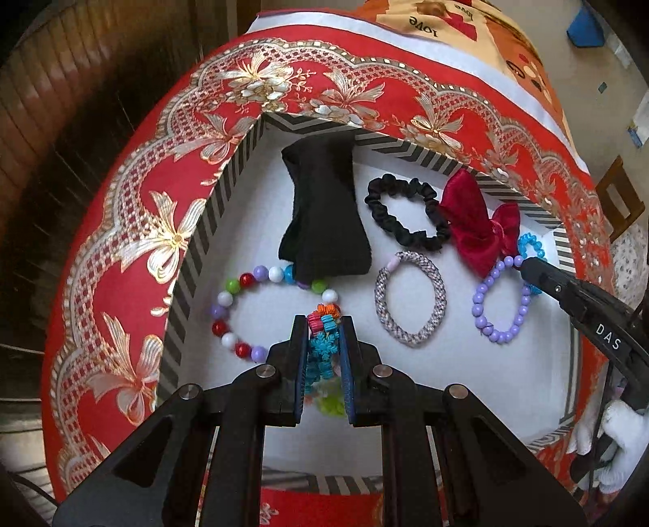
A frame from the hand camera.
Length of the straight line joining the white tray near <467, 378> and the spot at <476, 318>? I need it in mm. Roughly is fine. Write numbers in words.
Forty-six millimetres.
Given the black cloth near <325, 219> and the spot at <512, 180>, return the one closer to the camera.
The black cloth near <325, 219>.
For the spot at <198, 263> and the black scrunchie near <405, 215>, whose distance to the camera is larger?
The black scrunchie near <405, 215>.
Is it the case that the white tray near <467, 378> lies farther from the camera than the spot at <174, 380>? Write 1 for yes and 0 for no.
1
